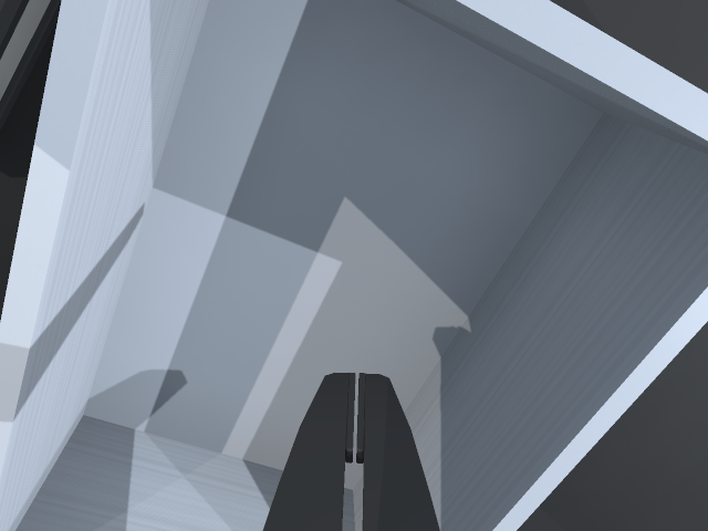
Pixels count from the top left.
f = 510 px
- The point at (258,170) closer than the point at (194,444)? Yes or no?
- Yes.
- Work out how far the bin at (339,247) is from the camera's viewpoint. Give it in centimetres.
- 18.4 cm.
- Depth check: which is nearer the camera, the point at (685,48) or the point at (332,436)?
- The point at (332,436).
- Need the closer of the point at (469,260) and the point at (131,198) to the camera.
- The point at (131,198).
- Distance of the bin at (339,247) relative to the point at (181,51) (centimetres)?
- 8.0 cm.
